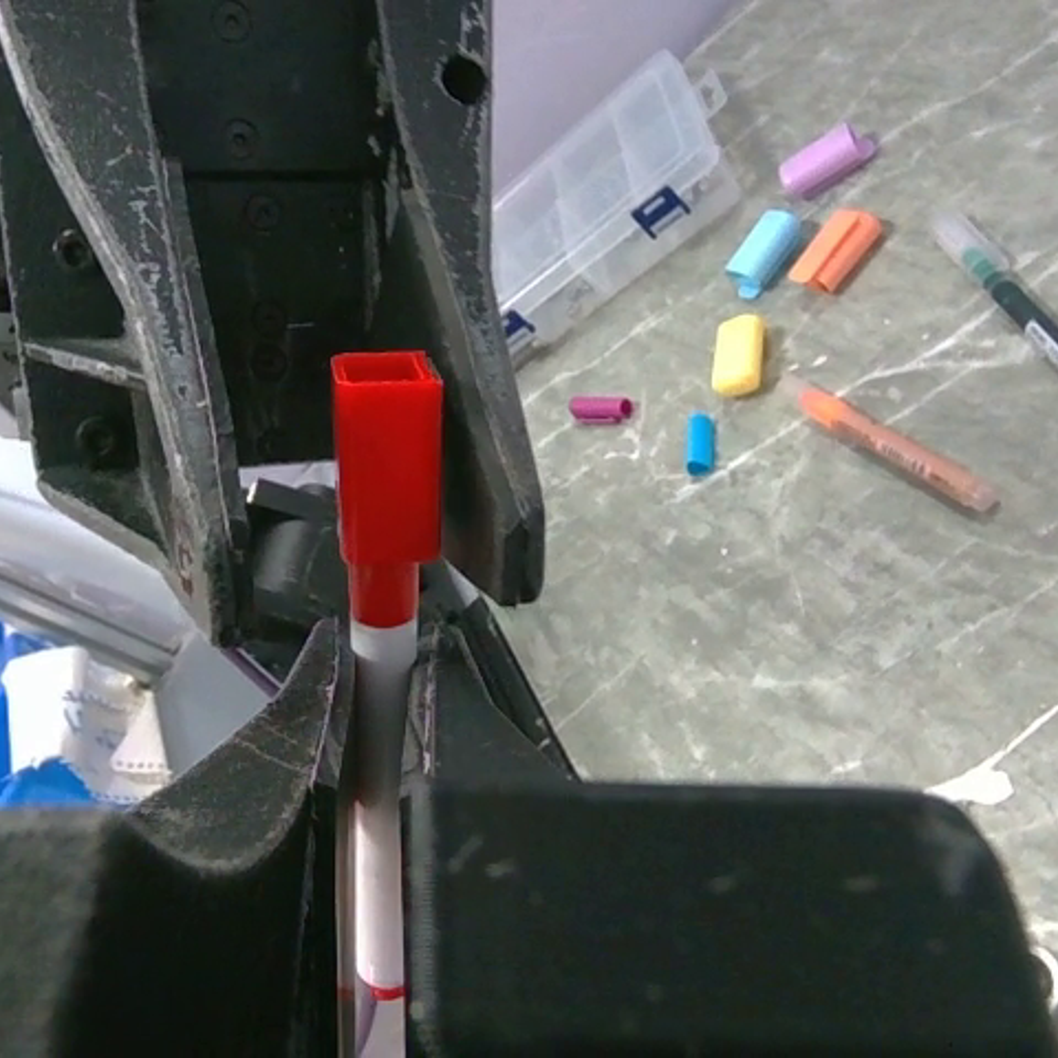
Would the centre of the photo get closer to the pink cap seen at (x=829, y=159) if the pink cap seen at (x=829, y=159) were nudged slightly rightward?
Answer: no
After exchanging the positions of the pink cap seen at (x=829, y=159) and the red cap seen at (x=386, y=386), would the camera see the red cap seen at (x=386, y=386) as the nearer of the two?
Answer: no
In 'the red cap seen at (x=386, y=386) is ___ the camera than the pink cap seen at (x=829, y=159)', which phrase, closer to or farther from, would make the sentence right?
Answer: closer to
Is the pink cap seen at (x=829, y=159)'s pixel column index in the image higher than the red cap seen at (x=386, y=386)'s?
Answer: yes
